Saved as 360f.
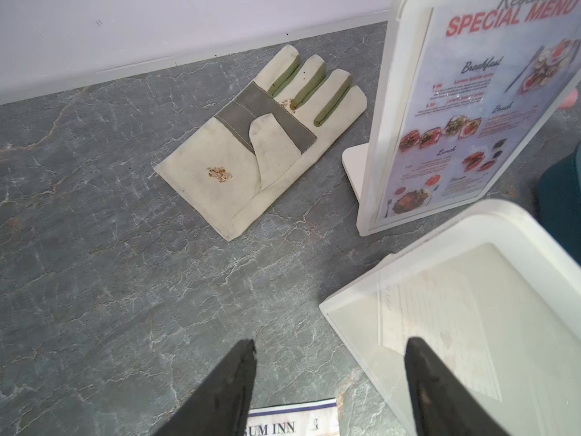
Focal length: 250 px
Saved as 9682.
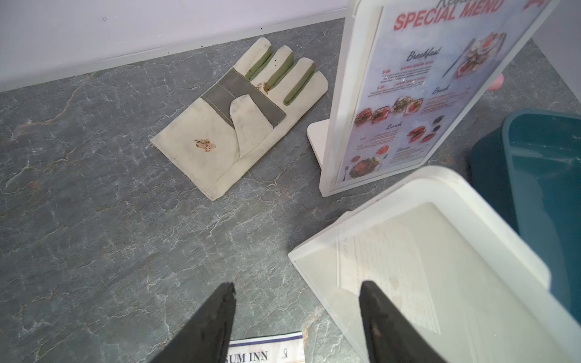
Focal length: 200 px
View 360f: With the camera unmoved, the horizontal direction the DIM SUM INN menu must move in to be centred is left.
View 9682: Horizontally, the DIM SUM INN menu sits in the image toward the right.
